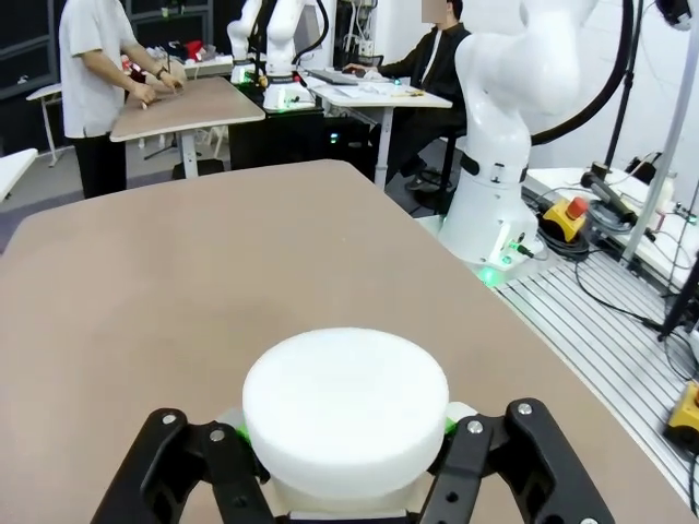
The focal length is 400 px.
How far away does pixel <636, 104> sit from the point where this was shot?
(1) 167 cm
(2) 340 cm
(1) 167 cm
For the log: distance between pixel <341, 433> and pixel <314, 383>? No need to be exact.
2 cm
How far does the camera sit from pixel <314, 383>?
(1) 7 cm
(2) 10 cm
(3) 14 cm
(2) 10 cm
Distance from camera to pixel <381, 16>: does it exceed 550 cm?
(1) Yes
(2) No
(2) No
